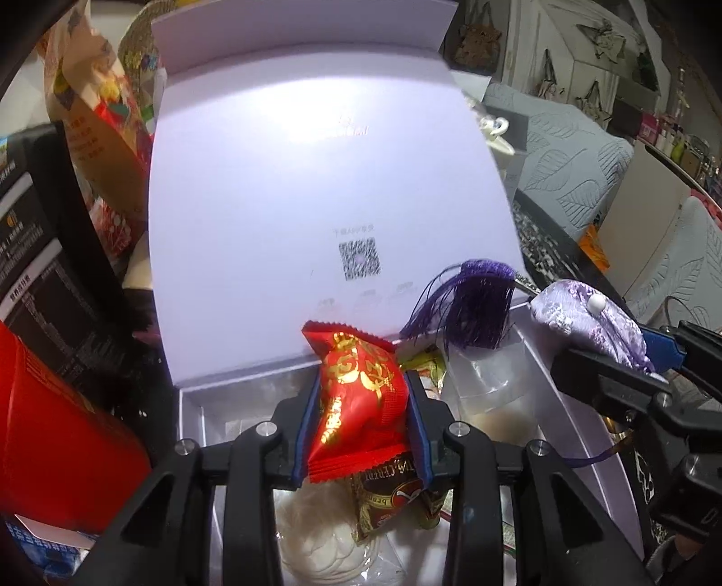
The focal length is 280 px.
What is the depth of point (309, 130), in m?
0.135
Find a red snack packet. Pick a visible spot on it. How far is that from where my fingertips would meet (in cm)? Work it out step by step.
Where the fingertips would meet: pixel (359, 377), depth: about 13.1 cm
Red snack packet: pixel (364, 393), depth: about 9.6 cm
Ahead = object depth - fingertip depth = 9.6 - 13.1 = -3.5 cm
Right of the fingertips: about 0.2 cm
Down from the fingertips: about -0.3 cm
Total distance = sqrt(ahead^2 + right^2 + down^2) = sqrt((-3.5)^2 + 0.2^2 + (-0.3)^2) = 3.5 cm
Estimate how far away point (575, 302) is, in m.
0.079
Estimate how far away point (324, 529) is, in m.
0.111
